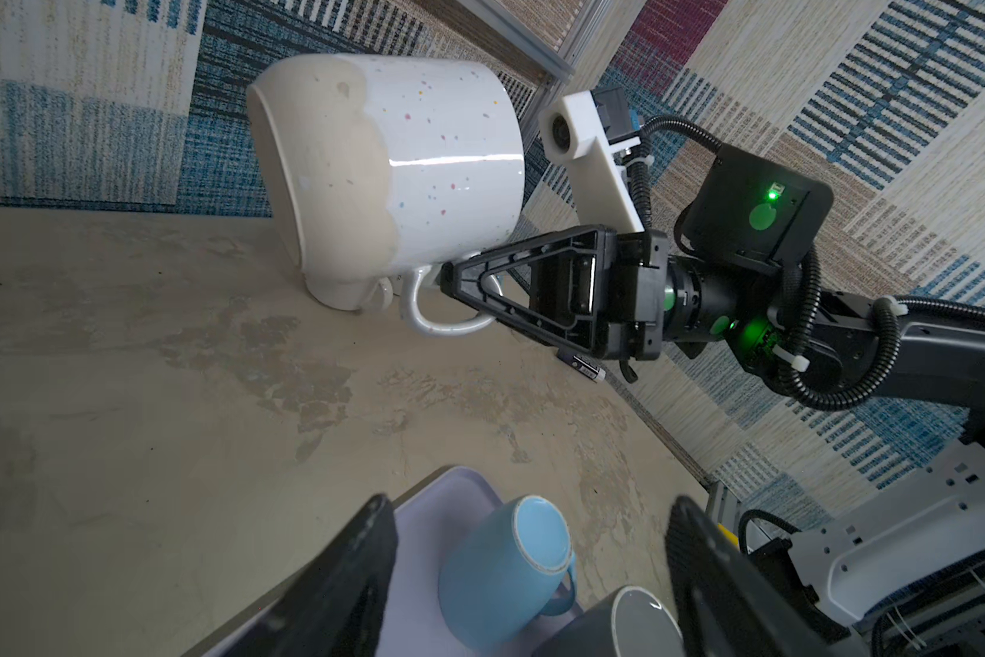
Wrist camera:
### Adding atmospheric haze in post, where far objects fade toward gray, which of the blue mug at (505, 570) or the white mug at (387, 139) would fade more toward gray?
The blue mug

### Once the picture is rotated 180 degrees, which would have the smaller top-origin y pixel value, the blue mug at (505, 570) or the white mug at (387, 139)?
The blue mug

